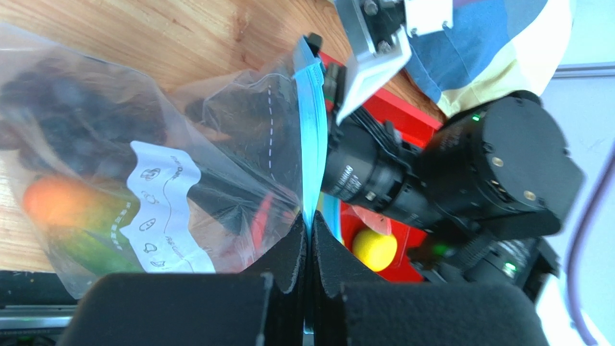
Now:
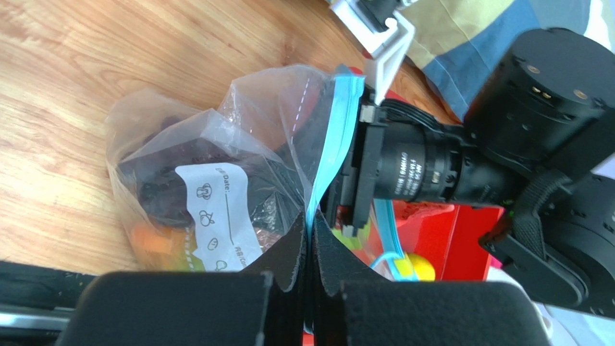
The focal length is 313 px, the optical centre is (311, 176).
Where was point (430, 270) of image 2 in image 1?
[392, 240]
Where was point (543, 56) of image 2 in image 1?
moved
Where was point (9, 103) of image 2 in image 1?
out of view
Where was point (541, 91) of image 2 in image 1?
moved
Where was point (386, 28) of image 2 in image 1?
moved
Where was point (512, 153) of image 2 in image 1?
moved
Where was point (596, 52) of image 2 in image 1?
moved
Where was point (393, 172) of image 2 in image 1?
[339, 169]
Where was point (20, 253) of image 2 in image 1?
out of view
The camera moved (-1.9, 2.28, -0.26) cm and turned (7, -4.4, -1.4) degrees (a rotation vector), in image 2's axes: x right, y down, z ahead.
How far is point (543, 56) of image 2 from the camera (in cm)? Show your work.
In image 1: it moved, so can't triangulate
Depth ≈ 14.6 cm
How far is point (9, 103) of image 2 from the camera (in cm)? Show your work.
In image 1: out of view, so can't triangulate
Depth ≈ 23.0 cm
